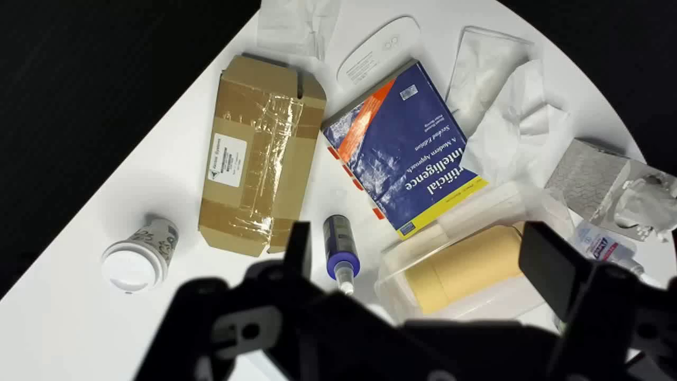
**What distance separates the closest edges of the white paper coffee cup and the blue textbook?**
294 millimetres.

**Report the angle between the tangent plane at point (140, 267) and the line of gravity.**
89°.

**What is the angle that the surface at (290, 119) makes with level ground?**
2°.

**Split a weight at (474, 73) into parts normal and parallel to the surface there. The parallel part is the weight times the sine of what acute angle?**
1°.

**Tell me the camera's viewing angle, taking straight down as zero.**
21°.

